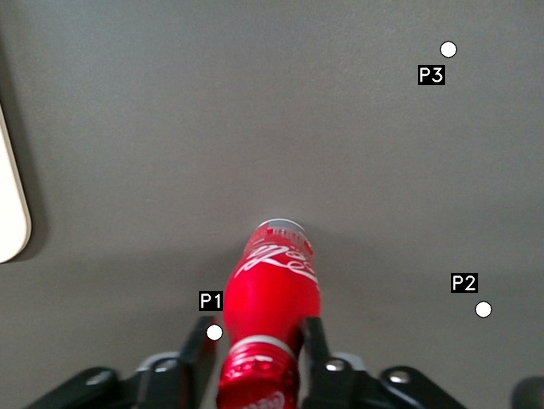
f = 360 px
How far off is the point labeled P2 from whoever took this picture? 11.6 inches
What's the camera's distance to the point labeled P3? 10.6 inches
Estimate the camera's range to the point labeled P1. 5.8 inches
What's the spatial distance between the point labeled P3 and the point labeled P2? 8.3 inches
